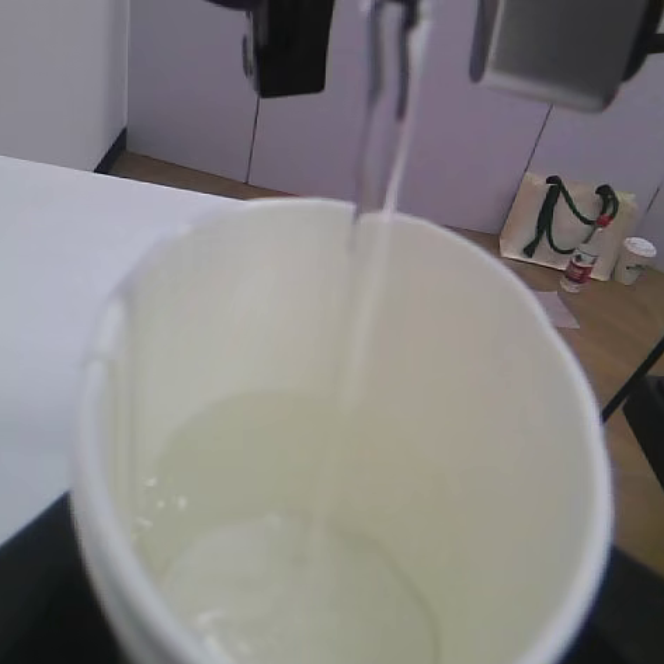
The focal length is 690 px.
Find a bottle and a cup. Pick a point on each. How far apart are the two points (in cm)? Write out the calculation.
Bottle: pixel (583, 260), depth ≈ 201.4 cm
Cup: pixel (639, 253), depth ≈ 201.3 cm
Gap across the image ≈ 16.1 cm
Depth gap = 201.4 − 201.3 = 0.1 cm
Straight-line distance = √(gap across the image² + depth gap²) = √(16.1² + 0.1²) = 16.1 cm
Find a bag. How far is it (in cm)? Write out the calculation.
Position in the image: (545, 228)
Opposite edges: (512, 210), (625, 237)
Span in pixels = √((625 − 512)² + (237 − 210)²) = 116 px
True span ≈ 33.1 cm
Distance = focal length × true span ÷ span in pixels = 690 × 33.1 ÷ 116 = 196.9 cm
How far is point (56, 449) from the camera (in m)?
0.281
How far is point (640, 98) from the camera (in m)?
1.887
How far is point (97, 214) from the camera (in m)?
0.436
